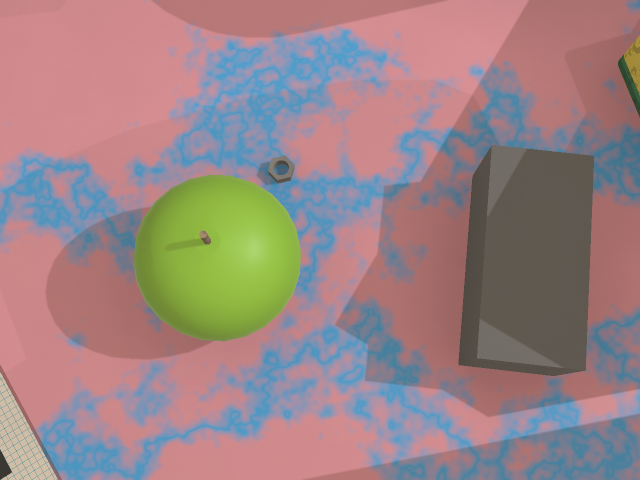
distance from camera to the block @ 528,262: 27.8 centimetres.
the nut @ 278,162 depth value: 32.3 centimetres.
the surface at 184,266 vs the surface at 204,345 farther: The surface at 204,345.
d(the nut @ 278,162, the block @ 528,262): 10.9 centimetres.
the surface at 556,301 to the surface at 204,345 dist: 13.5 centimetres.
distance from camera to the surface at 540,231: 28.0 centimetres.
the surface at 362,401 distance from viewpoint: 30.5 centimetres.
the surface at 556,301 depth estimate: 27.5 centimetres.
